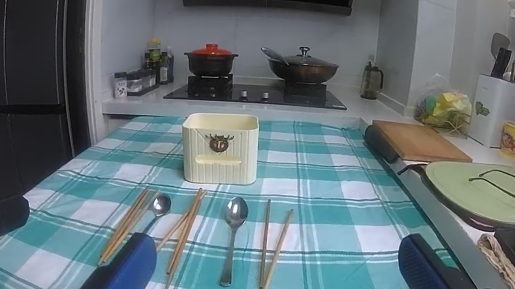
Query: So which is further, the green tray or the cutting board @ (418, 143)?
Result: The cutting board
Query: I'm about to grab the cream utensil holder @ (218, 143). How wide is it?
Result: 0.155 metres
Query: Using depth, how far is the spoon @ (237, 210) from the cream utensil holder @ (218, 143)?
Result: 0.155 metres
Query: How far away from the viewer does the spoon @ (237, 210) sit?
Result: 0.503 metres
